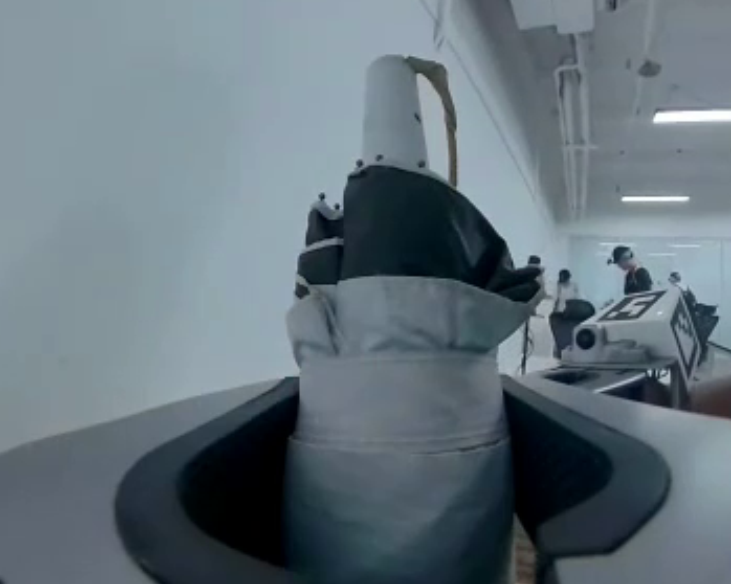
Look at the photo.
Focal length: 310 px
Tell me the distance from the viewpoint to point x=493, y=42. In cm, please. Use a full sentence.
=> Along the camera's viewing axis, point x=493, y=42 is 161 centimetres out.
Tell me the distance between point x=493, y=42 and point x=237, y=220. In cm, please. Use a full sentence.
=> The segment joining point x=493, y=42 and point x=237, y=220 has a length of 219 centimetres.
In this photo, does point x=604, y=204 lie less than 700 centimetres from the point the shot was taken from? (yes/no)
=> Yes
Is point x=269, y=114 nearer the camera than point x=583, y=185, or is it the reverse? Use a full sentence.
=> In the depth comparison of point x=269, y=114 and point x=583, y=185, the closer one is point x=269, y=114.
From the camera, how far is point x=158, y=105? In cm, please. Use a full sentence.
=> Point x=158, y=105 lies at roughly 36 centimetres from the camera.
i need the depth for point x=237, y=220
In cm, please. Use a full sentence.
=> Point x=237, y=220 is at a depth of 51 centimetres.
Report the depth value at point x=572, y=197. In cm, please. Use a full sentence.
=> The camera is separated from point x=572, y=197 by 443 centimetres.
